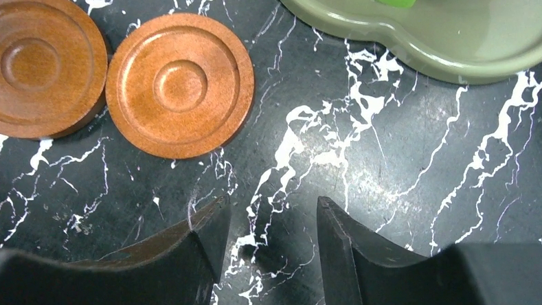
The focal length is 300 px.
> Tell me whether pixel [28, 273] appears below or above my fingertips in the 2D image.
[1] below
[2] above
1
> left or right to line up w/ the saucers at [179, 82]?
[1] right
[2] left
2
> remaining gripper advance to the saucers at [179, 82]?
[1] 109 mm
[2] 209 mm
1
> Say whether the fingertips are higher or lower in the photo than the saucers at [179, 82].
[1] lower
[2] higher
1
